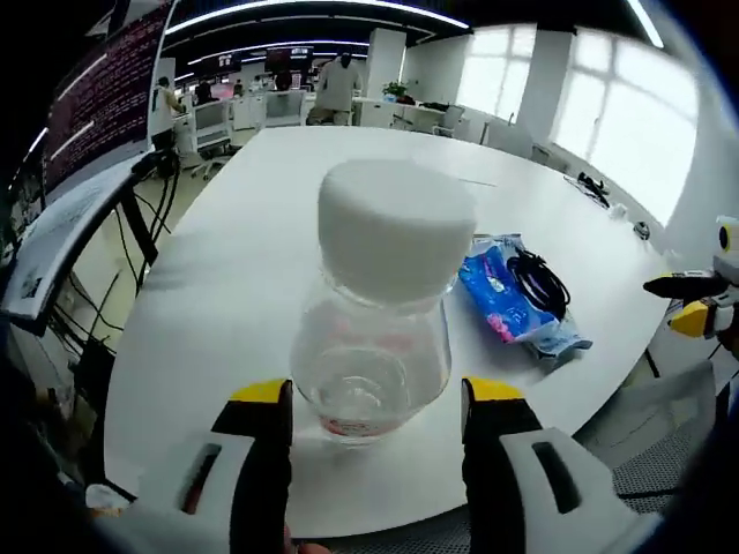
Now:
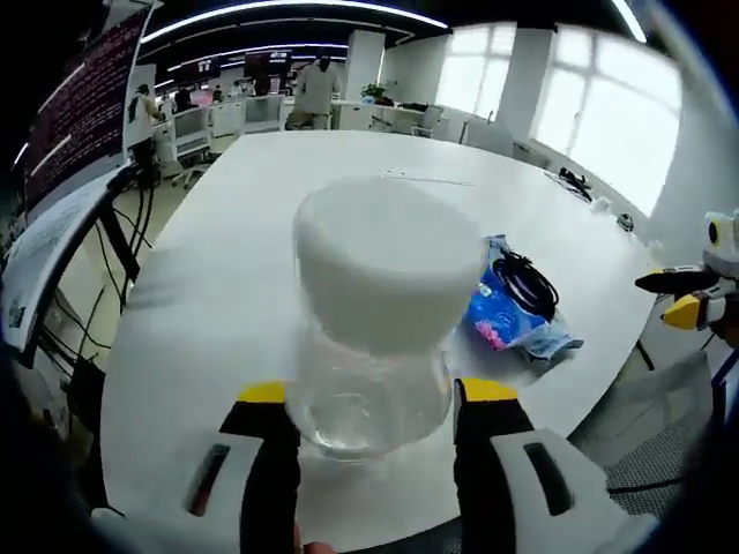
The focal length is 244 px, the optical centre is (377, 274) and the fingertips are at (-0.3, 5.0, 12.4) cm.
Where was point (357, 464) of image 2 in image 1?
[358, 447]
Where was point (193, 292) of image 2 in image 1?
[208, 277]
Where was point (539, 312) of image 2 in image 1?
[549, 309]
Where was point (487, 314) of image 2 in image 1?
[499, 308]
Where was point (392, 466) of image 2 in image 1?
[393, 450]
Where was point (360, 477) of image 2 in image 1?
[361, 460]
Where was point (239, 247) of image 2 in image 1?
[258, 235]
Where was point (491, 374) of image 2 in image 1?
[500, 367]
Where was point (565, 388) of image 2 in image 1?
[572, 388]
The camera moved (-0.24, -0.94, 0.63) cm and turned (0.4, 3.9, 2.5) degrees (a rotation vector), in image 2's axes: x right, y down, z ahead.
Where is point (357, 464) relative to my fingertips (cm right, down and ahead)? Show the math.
Same point in image 1: (358, 447)
Lens distortion: too large to triangulate
Depth by eye ≈ 14.0 cm
Right of the camera ≈ -1.5 cm
Down from the camera ≈ 14.1 cm
Offset = (right, down, depth) - fingertips = (-1.5, 14.1, 14.0) - (-0.3, 5.0, 12.4) = (-1.2, 9.1, 1.6) cm
Between the fingers? no
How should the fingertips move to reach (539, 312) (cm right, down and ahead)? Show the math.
Same point in image 1: (549, 309)
Lens distortion: too large to triangulate
Depth by eye ≈ 25.1 cm
Right of the camera ≈ 20.1 cm
Down from the camera ≈ 4.6 cm
Offset = (right, down, depth) - fingertips = (20.1, 4.6, 25.1) - (-0.3, 5.0, 12.4) = (20.4, -0.4, 12.7) cm
Between the fingers? no
